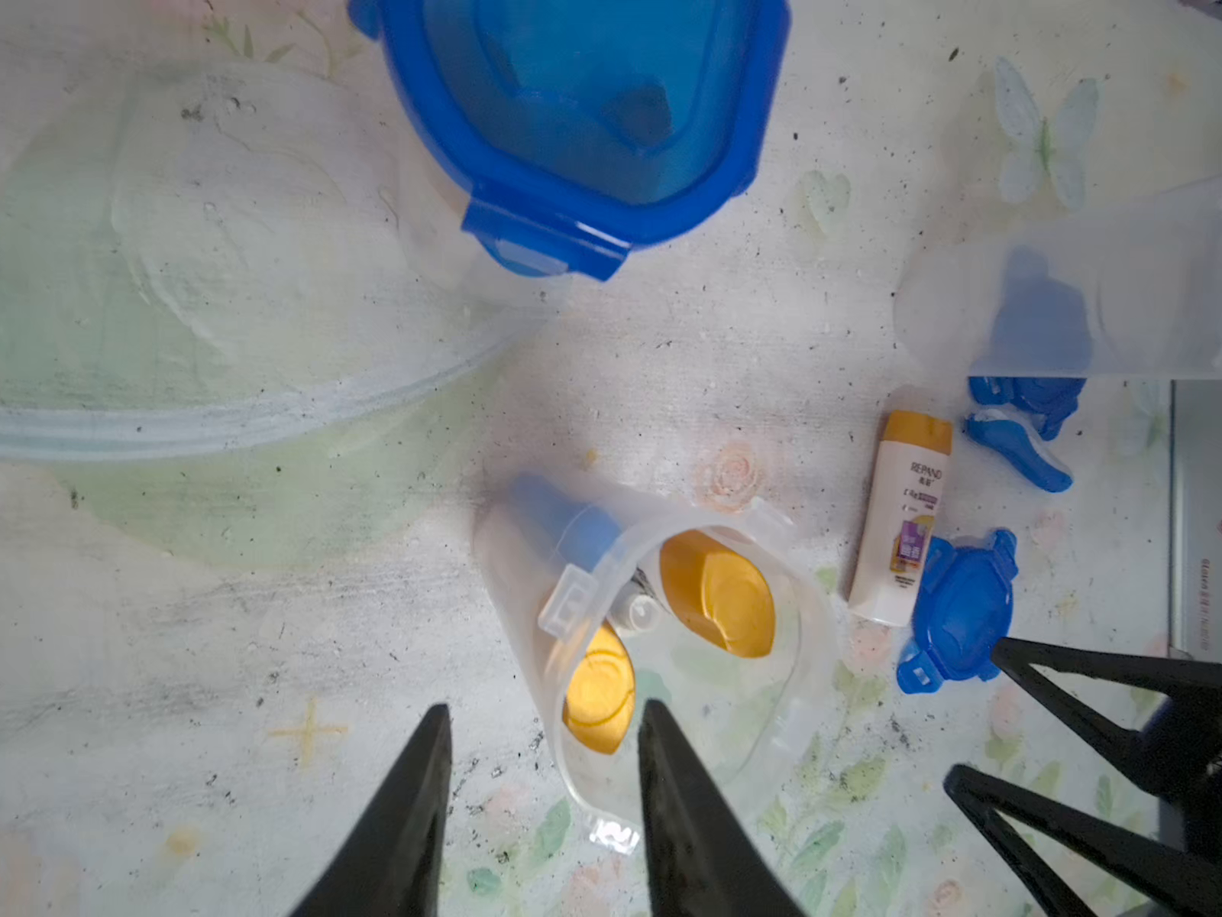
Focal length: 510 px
Q: What is the Euclidean distance between the blue lid at [961, 613] and the bottle at [916, 447]? I need it in inches. Return JSON.
A: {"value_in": 5.1}
Q: Camera distance of the blue lid at [961, 613]? I need it in inches. Return JSON.
A: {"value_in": 13.6}
Q: How long is the bottle at [916, 447] in actual size? I need it in inches. Return JSON.
A: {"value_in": 4.6}
